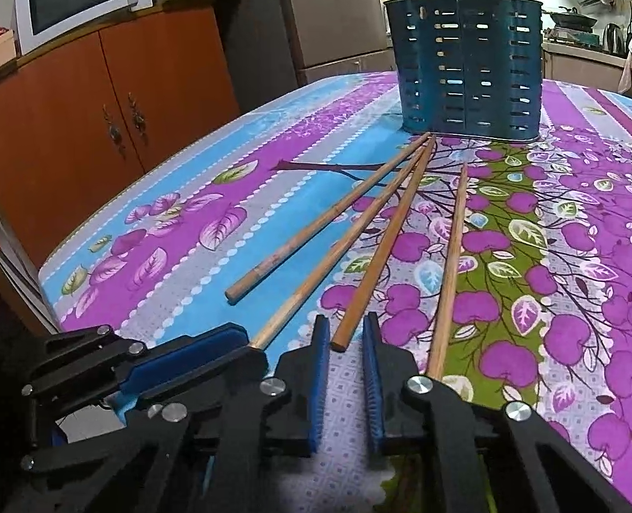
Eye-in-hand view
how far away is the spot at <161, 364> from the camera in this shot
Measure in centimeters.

~11.2 centimeters

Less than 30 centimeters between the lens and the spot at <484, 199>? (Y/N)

Y

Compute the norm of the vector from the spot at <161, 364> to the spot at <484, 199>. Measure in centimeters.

~20.2 centimeters

